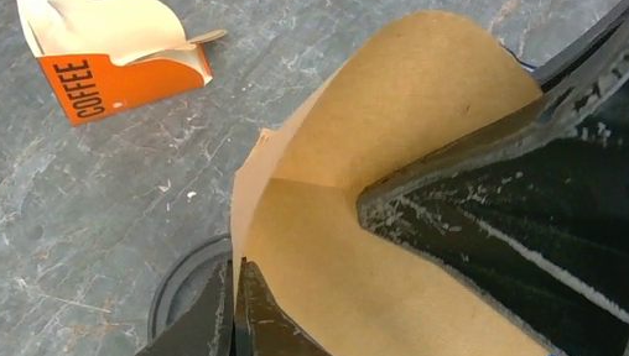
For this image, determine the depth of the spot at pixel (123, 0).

42.5 centimetres

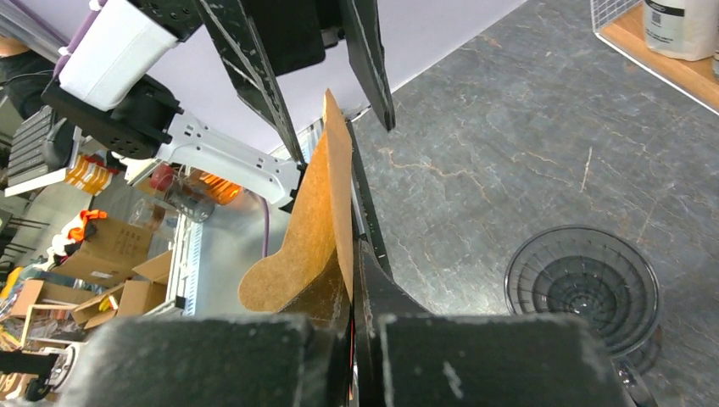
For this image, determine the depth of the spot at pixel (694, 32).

42.2 centimetres

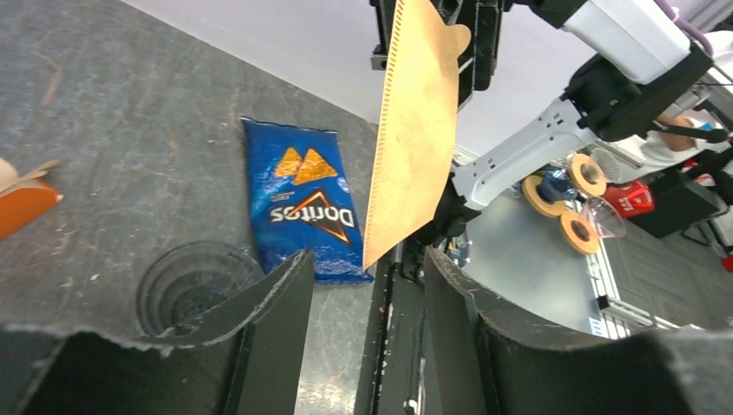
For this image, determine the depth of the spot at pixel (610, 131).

43.8 centimetres

